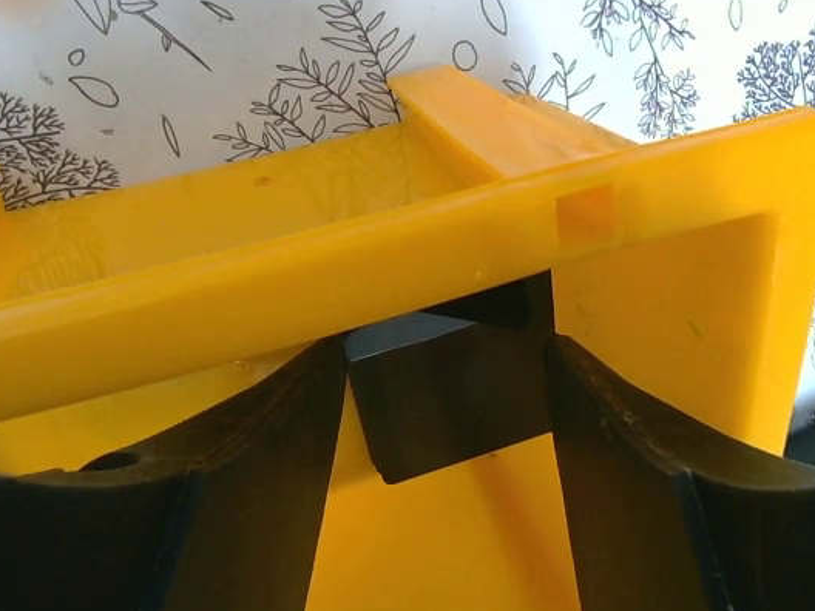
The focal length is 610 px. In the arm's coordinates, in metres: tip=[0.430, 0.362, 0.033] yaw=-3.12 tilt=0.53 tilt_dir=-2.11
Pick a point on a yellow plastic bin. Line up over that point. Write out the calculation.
Yellow plastic bin: at (118, 312)
Where the gripper would land: (439, 341)
Offset right in the picture ≈ -0.052 m
Offset up in the picture ≈ 0.052 m
Picture right, in the arm's axes = (cos(yaw), sin(yaw)) = (cos(-3.12), sin(-3.12)) = (-1.000, -0.022)
Picture up, in the arm's axes = (-sin(yaw), cos(yaw)) = (0.022, -1.000)
Move = offset right * picture right + offset up * picture up = -0.052 * (-1.000, -0.022) + 0.052 * (0.022, -1.000) = (0.053, -0.051) m
Goal = tip + move = (0.430, 0.362) + (0.053, -0.051) = (0.483, 0.311) m
Length of the move = sqrt(0.053^2 + (-0.051)^2) = 0.074 m
Lined up to begin with (within 0.02 m)? 0.074 >= 0.02, so no
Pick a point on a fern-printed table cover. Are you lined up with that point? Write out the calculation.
Fern-printed table cover: at (148, 34)
Where the gripper would land: (439, 341)
Offset right in the picture ≈ -0.054 m
Offset up in the picture ≈ 0.073 m
Picture right, in the arm's axes = (cos(yaw), sin(yaw)) = (cos(-3.12), sin(-3.12)) = (-1.000, -0.022)
Picture up, in the arm's axes = (-sin(yaw), cos(yaw)) = (0.022, -1.000)
Move = offset right * picture right + offset up * picture up = -0.054 * (-1.000, -0.022) + 0.073 * (0.022, -1.000) = (0.056, -0.072) m
Goal = tip + move = (0.430, 0.362) + (0.056, -0.072) = (0.486, 0.290) m
Length of the move = sqrt(0.056^2 + (-0.072)^2) = 0.091 m
Lined up (within 0.02 m)? 0.091 >= 0.02, so no
